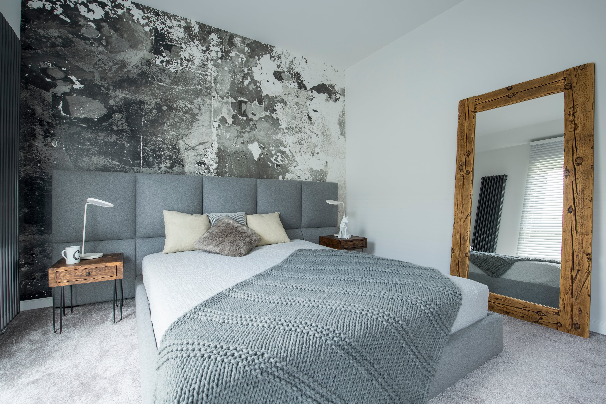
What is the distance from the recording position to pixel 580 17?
7.09ft

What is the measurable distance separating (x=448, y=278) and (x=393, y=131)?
2.40 metres

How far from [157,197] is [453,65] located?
331cm

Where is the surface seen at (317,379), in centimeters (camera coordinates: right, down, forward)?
(5, 58, 91)

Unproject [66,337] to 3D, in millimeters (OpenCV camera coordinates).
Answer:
(-1651, 948, 1963)

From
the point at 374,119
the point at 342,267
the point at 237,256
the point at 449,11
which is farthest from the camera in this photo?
the point at 374,119

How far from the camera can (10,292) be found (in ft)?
6.93

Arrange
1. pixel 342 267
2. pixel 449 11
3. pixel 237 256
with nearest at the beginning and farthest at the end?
pixel 342 267 → pixel 237 256 → pixel 449 11

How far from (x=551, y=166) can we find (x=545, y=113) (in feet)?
1.44

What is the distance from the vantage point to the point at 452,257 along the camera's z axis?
286 centimetres

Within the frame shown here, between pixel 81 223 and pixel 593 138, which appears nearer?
pixel 593 138

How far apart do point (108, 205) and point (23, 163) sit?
920mm

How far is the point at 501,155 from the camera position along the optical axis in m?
2.55

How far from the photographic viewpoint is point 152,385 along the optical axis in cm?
107

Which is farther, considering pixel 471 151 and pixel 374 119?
pixel 374 119

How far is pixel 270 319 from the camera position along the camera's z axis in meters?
1.04

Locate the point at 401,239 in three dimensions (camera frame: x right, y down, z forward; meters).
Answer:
(1.23, 0.47, 3.50)

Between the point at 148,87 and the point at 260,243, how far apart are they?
1972mm

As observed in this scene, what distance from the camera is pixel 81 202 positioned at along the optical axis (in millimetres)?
2457

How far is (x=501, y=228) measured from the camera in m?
2.53

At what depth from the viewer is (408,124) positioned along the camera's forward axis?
11.2 ft

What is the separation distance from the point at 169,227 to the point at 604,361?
3305 millimetres

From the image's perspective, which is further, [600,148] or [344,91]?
[344,91]
